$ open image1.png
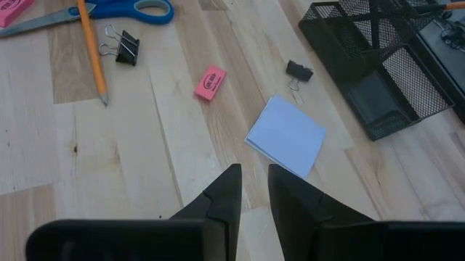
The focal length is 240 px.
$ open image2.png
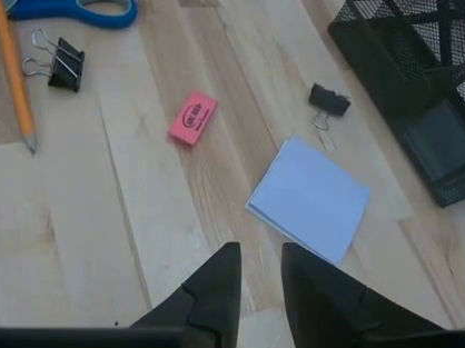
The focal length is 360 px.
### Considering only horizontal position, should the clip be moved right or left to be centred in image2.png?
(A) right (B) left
(A) right

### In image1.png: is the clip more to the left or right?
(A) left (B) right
(A) left

